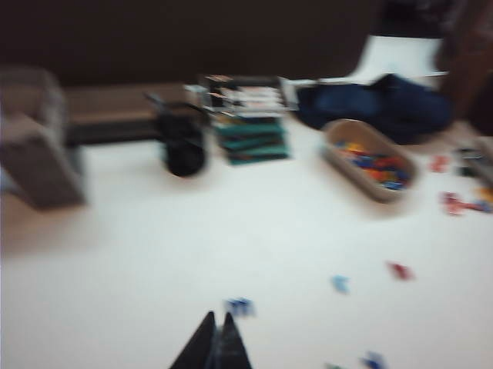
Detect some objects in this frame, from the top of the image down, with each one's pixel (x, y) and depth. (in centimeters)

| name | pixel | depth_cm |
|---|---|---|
| green packet | [242, 130] | 67.1 |
| beige plastic bin | [358, 131] | 71.4 |
| green packet | [269, 151] | 68.6 |
| green packet | [234, 161] | 67.6 |
| blue plastic piece | [367, 161] | 69.0 |
| red plastic piece | [439, 163] | 72.3 |
| blue plastic piece | [401, 174] | 66.1 |
| blue plastic piece | [387, 184] | 64.1 |
| red plastic piece | [454, 206] | 65.2 |
| red plastic piece | [401, 271] | 55.6 |
| blue plastic piece | [339, 282] | 53.8 |
| blue plastic piece | [240, 305] | 50.5 |

